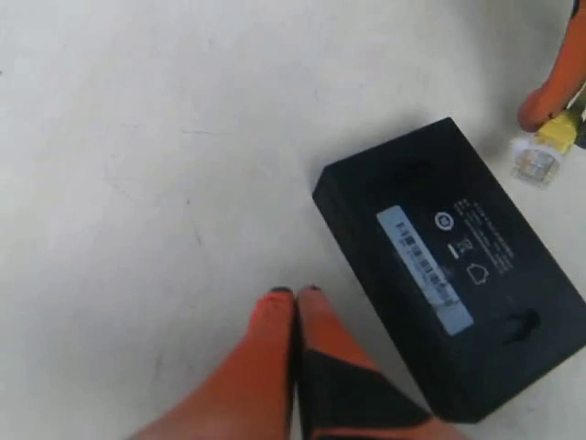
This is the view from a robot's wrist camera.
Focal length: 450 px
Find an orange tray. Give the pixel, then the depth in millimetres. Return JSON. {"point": null, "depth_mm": null}
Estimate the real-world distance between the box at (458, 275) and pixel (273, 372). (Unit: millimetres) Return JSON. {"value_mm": 77}
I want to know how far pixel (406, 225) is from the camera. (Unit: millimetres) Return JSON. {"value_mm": 138}
